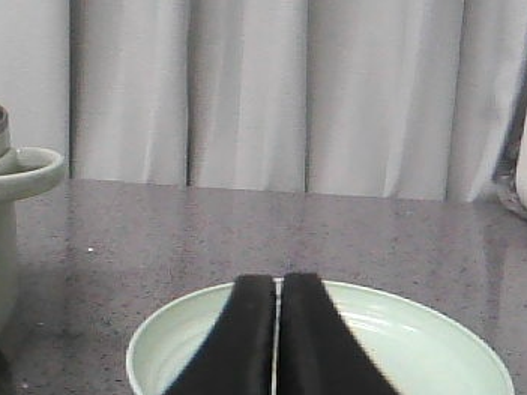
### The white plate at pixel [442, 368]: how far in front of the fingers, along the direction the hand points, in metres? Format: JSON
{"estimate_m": 0.239}

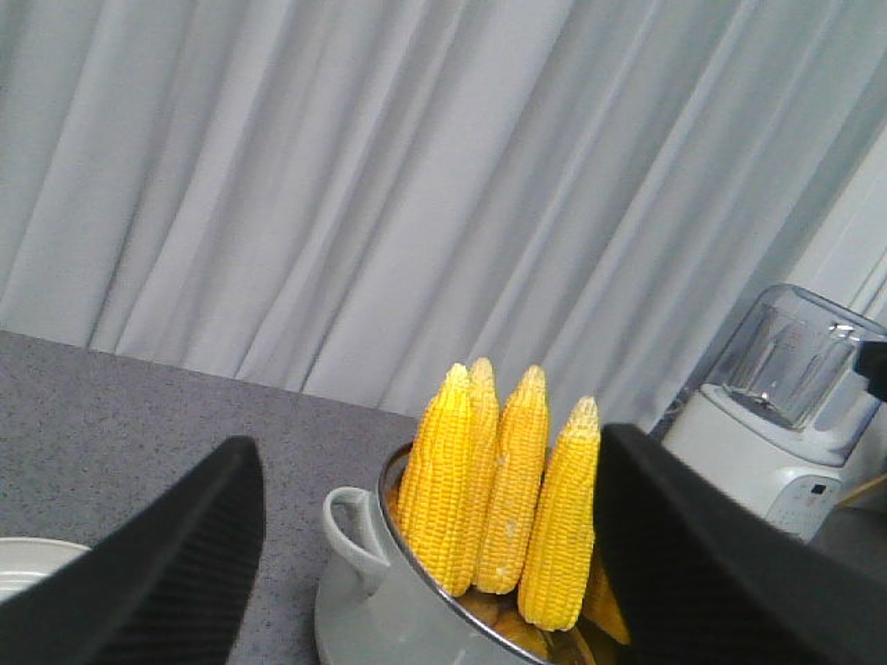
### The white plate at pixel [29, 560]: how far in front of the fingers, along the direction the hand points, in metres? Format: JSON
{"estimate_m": 0.252}

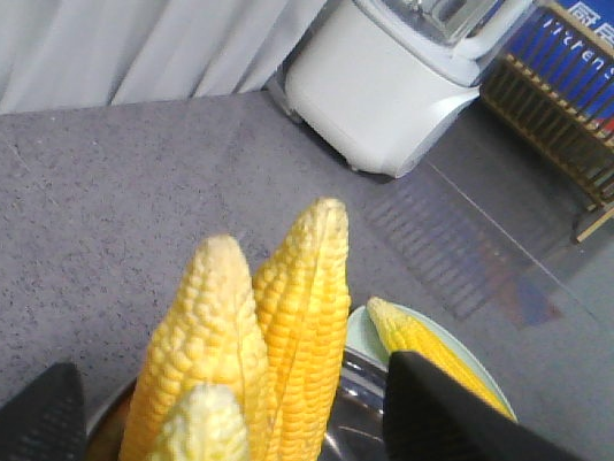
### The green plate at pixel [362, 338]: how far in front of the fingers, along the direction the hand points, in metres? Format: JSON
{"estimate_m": 0.334}

